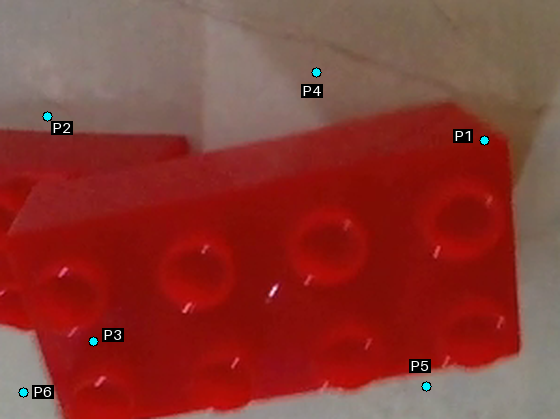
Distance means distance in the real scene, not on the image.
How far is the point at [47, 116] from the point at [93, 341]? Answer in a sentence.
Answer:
My estimate is 5 cm.
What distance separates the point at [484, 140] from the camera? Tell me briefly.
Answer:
Looks like 9 cm.
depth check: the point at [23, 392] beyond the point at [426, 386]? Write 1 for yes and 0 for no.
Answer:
1
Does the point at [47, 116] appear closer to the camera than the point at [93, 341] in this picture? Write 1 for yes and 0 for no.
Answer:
0
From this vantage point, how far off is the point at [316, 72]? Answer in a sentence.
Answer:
I'd say 11 cm.
